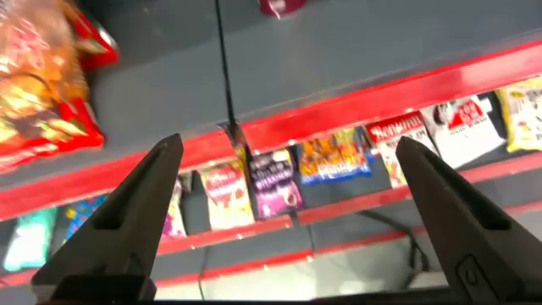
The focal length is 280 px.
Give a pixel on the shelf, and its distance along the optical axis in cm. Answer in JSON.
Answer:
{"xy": [339, 106], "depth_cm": 28.8}

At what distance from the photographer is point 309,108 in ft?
0.952

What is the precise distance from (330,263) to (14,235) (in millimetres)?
981

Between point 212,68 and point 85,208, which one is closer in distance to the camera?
point 212,68

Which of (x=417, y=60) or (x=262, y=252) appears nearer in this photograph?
(x=417, y=60)

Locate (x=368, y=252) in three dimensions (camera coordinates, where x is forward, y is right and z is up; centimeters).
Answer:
(100.9, 35.5, -34.1)

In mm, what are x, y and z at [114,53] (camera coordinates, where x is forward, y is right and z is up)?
(407, -230, 155)

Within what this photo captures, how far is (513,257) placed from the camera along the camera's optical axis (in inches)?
2.78

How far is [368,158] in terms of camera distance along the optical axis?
663mm

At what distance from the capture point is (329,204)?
2.131 feet

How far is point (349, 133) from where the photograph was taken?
2.237 ft

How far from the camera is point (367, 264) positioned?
1.002 m

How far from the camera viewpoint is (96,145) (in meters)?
0.330

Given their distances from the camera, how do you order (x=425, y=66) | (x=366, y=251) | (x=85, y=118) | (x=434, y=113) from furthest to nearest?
(x=366, y=251)
(x=434, y=113)
(x=85, y=118)
(x=425, y=66)

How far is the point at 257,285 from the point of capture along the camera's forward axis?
1.052 m

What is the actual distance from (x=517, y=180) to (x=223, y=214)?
38.95 inches

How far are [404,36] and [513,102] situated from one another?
0.527 m

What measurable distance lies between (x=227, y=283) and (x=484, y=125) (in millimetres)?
968
